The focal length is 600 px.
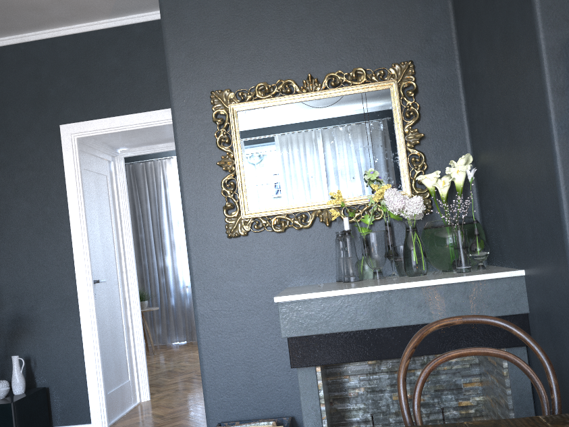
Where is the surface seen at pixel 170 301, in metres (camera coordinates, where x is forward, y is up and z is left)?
(8.90, -1.32, 1.71)

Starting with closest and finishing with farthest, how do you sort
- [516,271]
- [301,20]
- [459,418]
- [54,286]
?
[516,271] < [459,418] < [301,20] < [54,286]

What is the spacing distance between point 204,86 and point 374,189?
3.41ft

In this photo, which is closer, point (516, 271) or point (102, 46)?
point (516, 271)

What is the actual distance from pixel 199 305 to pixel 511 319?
153 centimetres

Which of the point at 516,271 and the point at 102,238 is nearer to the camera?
the point at 516,271

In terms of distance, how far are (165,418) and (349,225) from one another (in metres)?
2.43

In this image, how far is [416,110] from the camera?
3.01 metres

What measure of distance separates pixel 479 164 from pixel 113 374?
10.8 ft

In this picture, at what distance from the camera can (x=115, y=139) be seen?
16.0ft

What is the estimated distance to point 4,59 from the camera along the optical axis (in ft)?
14.8

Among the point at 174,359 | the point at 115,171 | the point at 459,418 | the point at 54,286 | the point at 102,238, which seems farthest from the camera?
the point at 174,359

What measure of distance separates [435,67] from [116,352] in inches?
131

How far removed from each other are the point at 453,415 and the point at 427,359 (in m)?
0.29

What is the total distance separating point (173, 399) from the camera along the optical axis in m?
5.11

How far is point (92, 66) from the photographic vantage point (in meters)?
4.43

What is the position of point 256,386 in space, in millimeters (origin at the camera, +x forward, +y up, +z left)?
(3049, -891, 143)

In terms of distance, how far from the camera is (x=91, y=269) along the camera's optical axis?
14.3ft

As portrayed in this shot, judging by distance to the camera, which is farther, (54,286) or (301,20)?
(54,286)

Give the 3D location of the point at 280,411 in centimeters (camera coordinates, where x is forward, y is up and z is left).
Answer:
(303, -101, 2)

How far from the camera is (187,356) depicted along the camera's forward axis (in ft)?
24.5

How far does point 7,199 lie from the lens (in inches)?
175

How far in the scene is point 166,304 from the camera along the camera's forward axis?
8949 mm
